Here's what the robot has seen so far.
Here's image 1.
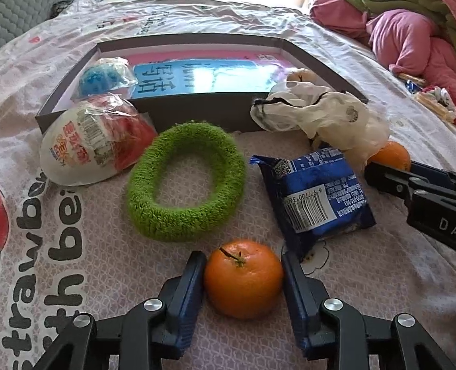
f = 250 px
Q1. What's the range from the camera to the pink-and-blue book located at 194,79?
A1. approx. 256 mm

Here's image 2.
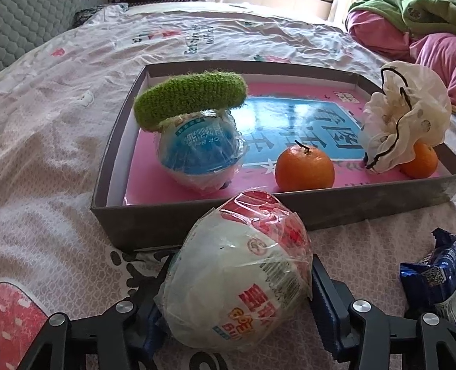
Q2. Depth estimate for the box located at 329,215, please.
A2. approx. 133 mm

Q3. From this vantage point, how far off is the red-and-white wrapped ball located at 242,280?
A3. approx. 71 mm

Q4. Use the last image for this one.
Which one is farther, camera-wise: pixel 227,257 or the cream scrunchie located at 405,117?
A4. the cream scrunchie located at 405,117

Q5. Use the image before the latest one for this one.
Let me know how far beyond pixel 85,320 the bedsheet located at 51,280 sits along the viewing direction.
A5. approx. 35 mm

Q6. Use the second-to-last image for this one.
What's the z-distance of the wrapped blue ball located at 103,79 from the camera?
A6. approx. 154 mm

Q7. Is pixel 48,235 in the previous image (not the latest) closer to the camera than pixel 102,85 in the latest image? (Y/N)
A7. Y

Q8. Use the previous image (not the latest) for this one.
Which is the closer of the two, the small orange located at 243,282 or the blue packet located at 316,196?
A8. the small orange

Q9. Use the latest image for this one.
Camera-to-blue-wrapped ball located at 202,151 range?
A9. approx. 121 mm

